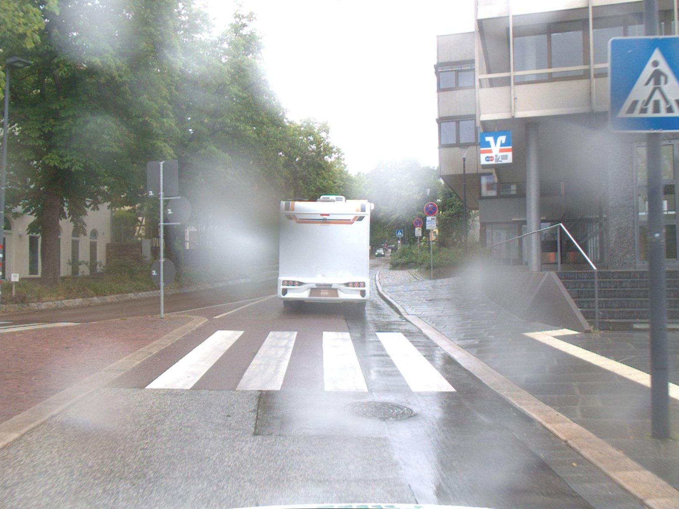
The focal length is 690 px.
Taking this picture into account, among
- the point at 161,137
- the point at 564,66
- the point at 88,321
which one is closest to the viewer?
the point at 564,66

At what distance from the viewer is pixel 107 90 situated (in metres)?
23.3

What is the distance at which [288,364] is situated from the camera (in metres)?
9.23

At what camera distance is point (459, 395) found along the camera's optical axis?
7.37 meters

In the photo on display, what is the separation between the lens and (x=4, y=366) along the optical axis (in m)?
8.81

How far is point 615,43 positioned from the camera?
220 inches

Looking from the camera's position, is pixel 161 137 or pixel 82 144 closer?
pixel 82 144

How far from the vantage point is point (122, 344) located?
11.2m

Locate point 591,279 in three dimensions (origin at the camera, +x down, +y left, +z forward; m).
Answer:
(0.45, -4.69, 12.77)

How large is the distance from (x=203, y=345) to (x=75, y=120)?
47.9ft

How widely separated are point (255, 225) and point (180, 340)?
46268 mm

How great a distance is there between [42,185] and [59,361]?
45.1ft

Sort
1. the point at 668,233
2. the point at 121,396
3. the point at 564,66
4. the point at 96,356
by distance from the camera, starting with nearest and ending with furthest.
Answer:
the point at 564,66, the point at 121,396, the point at 96,356, the point at 668,233

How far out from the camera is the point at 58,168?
2200 cm

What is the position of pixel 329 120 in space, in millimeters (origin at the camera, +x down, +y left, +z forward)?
(-10829, 880, 57914)

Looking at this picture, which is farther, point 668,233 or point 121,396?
point 668,233

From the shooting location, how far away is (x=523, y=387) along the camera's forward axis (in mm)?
7632

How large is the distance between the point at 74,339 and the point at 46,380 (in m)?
3.81

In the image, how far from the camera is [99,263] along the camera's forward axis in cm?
3297

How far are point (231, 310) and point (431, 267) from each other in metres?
16.9

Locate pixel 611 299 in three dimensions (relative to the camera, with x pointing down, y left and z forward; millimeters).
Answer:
(769, -4874, 12311)

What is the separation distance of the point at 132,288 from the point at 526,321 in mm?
14922

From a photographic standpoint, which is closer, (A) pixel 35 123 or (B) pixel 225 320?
(B) pixel 225 320
